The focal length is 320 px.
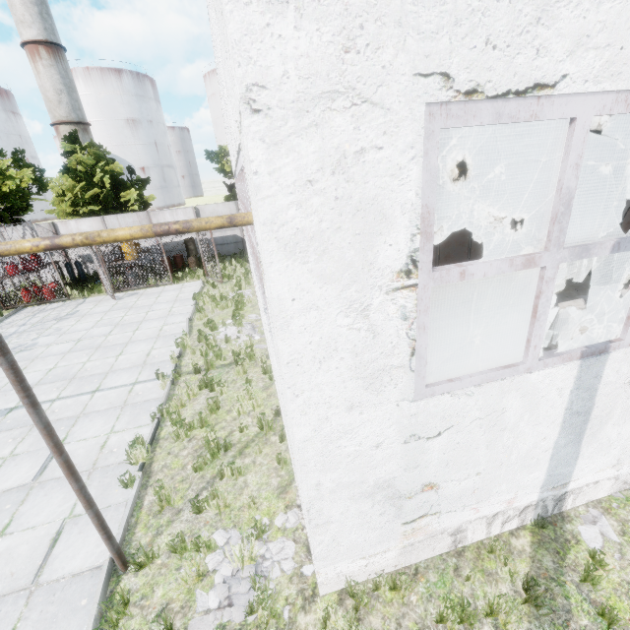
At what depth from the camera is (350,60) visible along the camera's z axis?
1908mm

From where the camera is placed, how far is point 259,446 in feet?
20.0

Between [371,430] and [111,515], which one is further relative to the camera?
[111,515]

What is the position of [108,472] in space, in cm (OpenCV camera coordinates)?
(-397, 304, 607)

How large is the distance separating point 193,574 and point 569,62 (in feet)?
21.4

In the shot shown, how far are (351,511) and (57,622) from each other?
4.07 m

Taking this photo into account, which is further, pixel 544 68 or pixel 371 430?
pixel 371 430

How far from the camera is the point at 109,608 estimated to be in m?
3.88

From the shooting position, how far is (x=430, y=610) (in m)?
3.74

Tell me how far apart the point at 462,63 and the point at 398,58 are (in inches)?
18.0

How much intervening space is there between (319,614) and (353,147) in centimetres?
504

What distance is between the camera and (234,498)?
532 centimetres

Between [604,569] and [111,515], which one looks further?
[111,515]

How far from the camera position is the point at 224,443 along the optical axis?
20.8 feet

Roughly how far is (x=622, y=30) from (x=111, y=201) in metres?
25.7

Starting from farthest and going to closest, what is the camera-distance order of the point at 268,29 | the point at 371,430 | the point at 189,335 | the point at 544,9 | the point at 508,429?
the point at 189,335 → the point at 508,429 → the point at 371,430 → the point at 544,9 → the point at 268,29

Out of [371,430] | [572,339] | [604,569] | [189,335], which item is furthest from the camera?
[189,335]

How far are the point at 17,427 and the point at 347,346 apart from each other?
9237 mm

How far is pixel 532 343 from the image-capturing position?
323cm

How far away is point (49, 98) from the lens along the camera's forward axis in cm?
5178

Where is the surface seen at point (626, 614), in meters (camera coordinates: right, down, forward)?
(3.51, 3.38, 3.55)

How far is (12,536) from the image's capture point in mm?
5059

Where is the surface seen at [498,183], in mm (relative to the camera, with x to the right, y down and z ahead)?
(9516, -6812, 16328)
